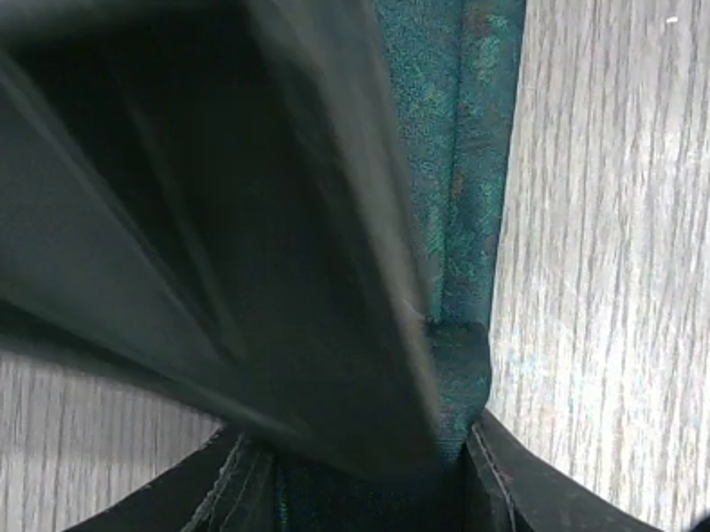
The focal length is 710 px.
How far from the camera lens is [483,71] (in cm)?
13.7

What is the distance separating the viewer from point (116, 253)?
0.249 ft

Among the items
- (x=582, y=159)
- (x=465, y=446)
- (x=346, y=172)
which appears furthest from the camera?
(x=582, y=159)

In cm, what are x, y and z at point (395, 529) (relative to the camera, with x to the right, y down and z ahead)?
(0.7, 4.5, 11.7)

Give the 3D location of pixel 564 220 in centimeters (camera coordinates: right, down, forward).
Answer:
(4.6, -1.0, 15.5)

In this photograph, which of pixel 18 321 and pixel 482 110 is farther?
pixel 482 110

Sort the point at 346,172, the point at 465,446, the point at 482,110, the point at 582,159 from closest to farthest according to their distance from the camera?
1. the point at 346,172
2. the point at 465,446
3. the point at 482,110
4. the point at 582,159

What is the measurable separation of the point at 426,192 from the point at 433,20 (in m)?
0.032

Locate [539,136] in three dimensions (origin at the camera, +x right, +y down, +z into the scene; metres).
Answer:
(0.041, -0.029, 0.158)

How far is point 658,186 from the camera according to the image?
155 mm

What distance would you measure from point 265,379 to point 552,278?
8.5cm

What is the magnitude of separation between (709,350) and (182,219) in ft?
0.409

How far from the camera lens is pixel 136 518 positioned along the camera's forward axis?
0.081 m

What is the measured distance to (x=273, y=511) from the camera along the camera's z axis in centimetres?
11.5

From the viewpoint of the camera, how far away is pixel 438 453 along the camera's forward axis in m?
0.105

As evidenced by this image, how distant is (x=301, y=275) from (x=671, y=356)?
10.6 centimetres

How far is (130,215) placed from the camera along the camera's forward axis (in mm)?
72

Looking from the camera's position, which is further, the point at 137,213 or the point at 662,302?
the point at 662,302

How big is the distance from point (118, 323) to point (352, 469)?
0.146 ft

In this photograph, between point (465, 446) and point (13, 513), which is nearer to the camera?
point (465, 446)

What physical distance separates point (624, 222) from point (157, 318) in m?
0.111

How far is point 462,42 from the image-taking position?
0.447ft

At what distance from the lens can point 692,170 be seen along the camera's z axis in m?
0.155
